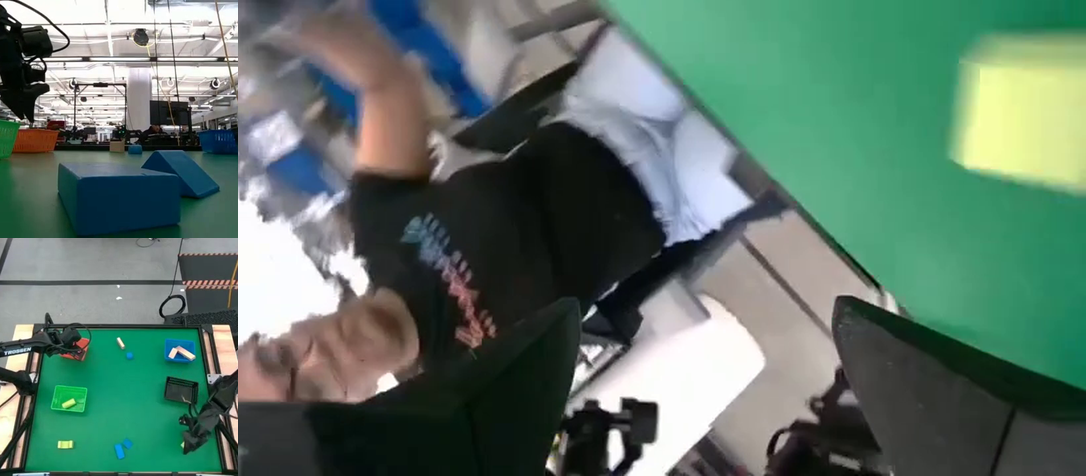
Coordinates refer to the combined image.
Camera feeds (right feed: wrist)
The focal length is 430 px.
What does the arm have to do, in the gripper's frame, to bring its fingertips to the yellow block near (1022, 112)? Roughly is fine. -> Right 0.08 meters; up 0.05 meters; forward 0.01 meters.
